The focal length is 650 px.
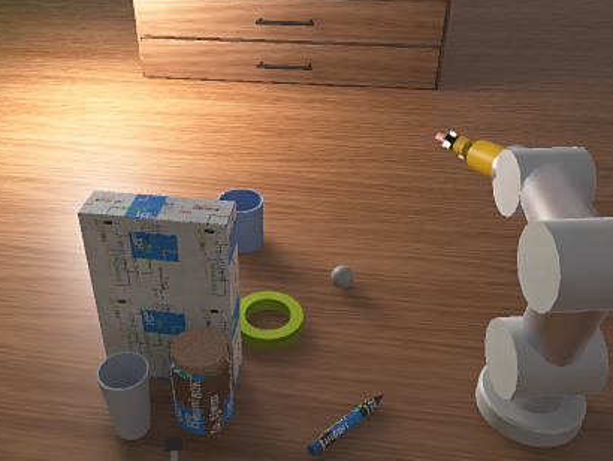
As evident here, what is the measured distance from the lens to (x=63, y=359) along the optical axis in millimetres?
985

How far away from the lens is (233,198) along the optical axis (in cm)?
125.0

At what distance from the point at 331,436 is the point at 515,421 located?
243 mm

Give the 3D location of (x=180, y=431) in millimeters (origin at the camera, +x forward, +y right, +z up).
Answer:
(886, -175, -278)

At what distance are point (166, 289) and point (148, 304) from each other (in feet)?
0.14

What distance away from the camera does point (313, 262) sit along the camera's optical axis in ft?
3.97

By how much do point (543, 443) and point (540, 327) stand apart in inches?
7.10

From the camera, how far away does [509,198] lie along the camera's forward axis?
104.4cm

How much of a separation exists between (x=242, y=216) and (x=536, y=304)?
1.857ft

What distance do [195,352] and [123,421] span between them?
13.8 centimetres

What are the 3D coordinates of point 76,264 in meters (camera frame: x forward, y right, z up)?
(1.183, -0.430, -0.063)

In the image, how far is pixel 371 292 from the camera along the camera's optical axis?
114.5 cm

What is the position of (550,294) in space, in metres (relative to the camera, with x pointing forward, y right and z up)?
(0.740, 0.268, -0.070)

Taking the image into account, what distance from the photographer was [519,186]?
1.00 meters

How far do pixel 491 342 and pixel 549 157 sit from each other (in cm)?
30.4

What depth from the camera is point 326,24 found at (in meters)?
1.80

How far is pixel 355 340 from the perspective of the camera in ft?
3.43

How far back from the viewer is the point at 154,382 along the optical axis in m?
0.96
